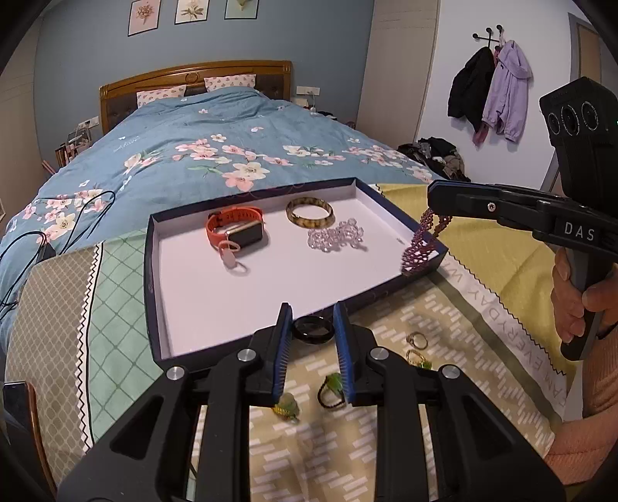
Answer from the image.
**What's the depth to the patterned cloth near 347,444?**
11.8 centimetres

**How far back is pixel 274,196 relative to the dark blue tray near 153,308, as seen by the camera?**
15.6 centimetres

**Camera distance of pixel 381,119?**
214.1 centimetres

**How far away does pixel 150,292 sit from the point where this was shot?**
16.2 centimetres

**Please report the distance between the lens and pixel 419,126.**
175.3 centimetres

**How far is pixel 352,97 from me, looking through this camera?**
229.1 centimetres

